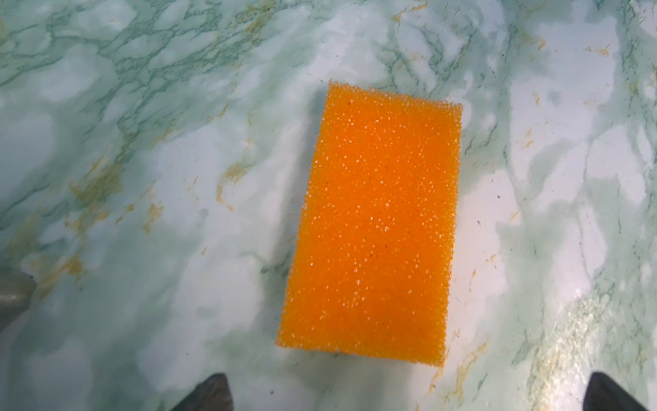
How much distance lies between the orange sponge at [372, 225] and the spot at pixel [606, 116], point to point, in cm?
Best guess: 15.6 centimeters.
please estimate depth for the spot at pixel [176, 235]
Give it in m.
The spot at pixel [176, 235] sits about 0.187 meters away.
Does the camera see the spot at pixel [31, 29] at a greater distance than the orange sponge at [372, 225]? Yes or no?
yes
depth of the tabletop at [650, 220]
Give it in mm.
Estimated at 167 millimeters.
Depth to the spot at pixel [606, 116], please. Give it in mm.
Approximately 184 millimeters.
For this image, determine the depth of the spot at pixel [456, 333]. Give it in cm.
The depth is 16.4 centimeters.
